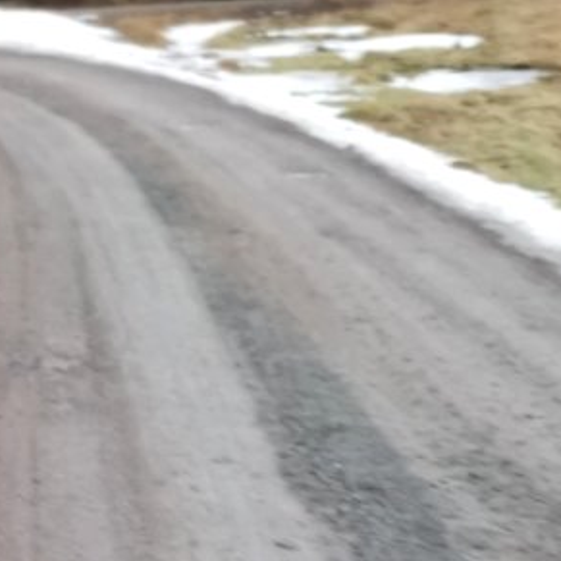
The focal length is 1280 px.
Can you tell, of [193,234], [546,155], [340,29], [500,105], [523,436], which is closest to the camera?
[523,436]

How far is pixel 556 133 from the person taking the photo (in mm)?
13232

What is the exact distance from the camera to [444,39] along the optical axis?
22101 millimetres

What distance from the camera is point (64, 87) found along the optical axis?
56.6 ft

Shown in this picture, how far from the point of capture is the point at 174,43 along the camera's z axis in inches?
934

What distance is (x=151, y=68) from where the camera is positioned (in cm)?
1954

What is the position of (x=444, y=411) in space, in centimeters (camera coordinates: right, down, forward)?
(78, 63, 617)

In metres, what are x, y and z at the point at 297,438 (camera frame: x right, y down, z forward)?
(0.08, 0.72, 5.80)

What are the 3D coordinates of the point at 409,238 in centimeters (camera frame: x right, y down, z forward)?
(91, -29, 932)

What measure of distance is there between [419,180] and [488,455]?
573 centimetres

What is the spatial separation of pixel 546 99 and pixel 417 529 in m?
11.3

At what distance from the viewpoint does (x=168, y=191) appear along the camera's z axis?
423 inches

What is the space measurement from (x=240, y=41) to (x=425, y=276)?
51.4 feet

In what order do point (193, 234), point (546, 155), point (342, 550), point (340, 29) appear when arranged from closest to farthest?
1. point (342, 550)
2. point (193, 234)
3. point (546, 155)
4. point (340, 29)

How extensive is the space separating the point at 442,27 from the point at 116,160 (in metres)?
12.5

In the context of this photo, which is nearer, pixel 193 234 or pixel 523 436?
pixel 523 436

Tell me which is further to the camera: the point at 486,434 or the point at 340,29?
the point at 340,29

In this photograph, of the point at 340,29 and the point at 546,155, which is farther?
the point at 340,29

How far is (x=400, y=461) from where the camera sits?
5.58 m

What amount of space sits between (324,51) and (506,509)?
1695 centimetres

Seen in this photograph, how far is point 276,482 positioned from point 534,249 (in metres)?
4.22

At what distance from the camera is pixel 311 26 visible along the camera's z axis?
83.5ft

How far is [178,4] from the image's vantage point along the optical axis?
3232 centimetres
